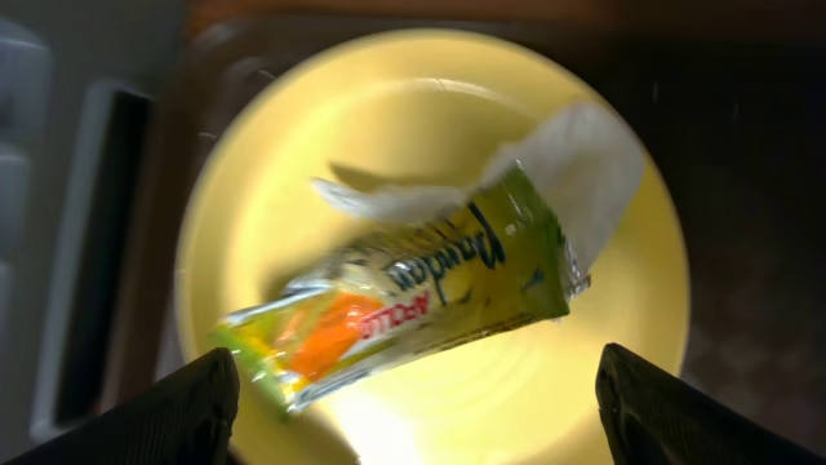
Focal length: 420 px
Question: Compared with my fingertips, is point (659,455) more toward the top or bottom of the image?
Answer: Bottom.

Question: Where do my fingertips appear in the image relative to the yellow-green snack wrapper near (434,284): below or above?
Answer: Below.

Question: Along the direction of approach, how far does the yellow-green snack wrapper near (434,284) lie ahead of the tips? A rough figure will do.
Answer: Approximately 2 in.

